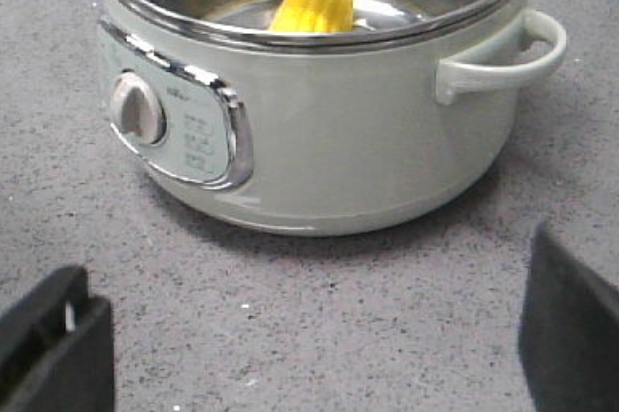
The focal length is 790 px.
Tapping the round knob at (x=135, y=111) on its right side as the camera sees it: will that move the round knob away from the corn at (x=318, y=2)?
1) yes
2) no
1
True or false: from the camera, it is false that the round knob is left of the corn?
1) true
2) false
2
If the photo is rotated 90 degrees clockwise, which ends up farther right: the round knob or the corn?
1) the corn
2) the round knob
1
